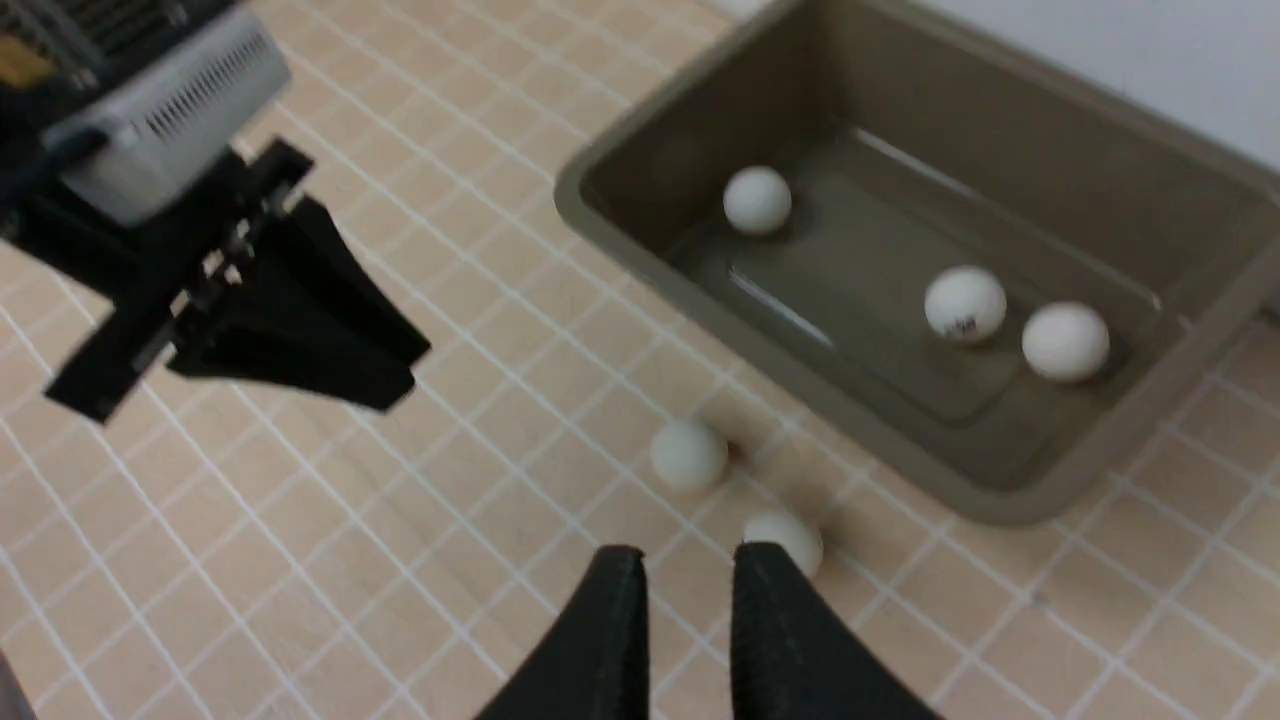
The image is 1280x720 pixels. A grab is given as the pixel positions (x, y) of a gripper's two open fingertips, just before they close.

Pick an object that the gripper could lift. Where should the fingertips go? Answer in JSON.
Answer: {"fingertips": [[901, 359], [1018, 287]]}

